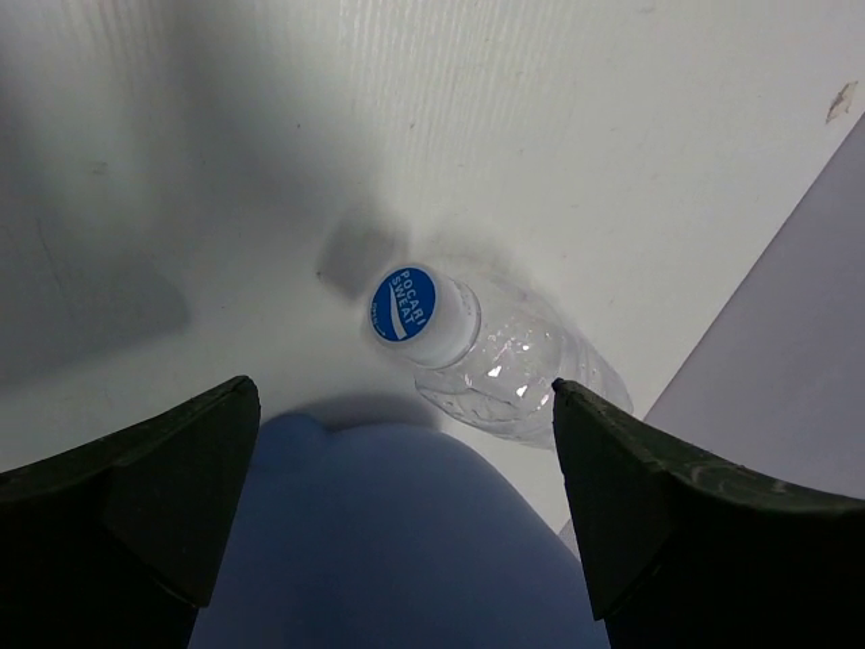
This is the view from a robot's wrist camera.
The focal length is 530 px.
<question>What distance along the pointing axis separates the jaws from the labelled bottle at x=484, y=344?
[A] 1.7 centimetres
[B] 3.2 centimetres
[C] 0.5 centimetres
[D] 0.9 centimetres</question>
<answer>B</answer>
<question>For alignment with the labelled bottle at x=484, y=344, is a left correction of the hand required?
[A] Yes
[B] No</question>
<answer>B</answer>
